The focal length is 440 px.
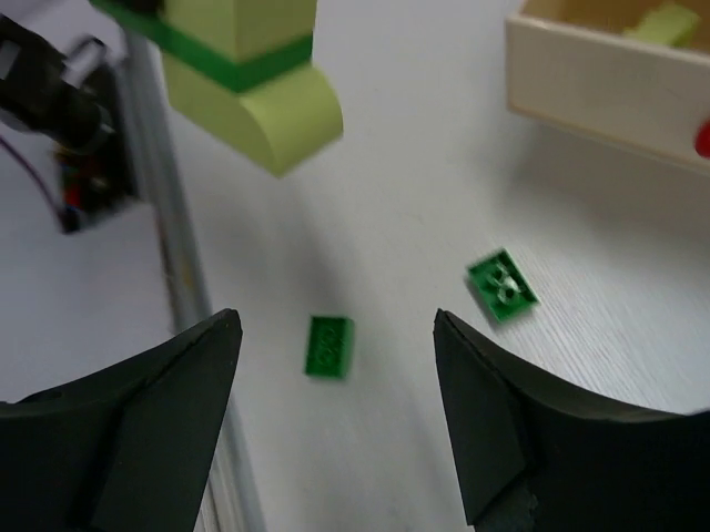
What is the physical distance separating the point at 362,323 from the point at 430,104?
0.213 meters

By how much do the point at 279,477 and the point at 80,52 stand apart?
24.47 inches

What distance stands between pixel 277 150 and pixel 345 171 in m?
0.298

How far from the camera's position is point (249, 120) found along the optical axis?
11.9cm

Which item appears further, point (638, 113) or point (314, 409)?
point (314, 409)

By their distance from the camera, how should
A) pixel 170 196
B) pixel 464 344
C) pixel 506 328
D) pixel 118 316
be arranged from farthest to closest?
pixel 170 196, pixel 118 316, pixel 506 328, pixel 464 344

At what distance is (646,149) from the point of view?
0.244m

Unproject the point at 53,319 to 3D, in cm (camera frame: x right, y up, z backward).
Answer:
(-32.9, -5.2, -47.0)

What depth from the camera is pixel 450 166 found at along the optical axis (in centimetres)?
37.9

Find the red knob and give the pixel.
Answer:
[701,137]

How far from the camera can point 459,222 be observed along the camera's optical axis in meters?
0.361

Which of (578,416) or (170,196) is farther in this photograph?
(170,196)

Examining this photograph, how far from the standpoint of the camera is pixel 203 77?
0.121 m

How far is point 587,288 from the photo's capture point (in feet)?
1.033

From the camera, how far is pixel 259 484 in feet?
1.141

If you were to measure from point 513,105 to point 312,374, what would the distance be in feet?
0.773

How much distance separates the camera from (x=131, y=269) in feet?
1.492

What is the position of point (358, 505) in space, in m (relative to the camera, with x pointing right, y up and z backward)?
(0.003, -0.173, -0.319)
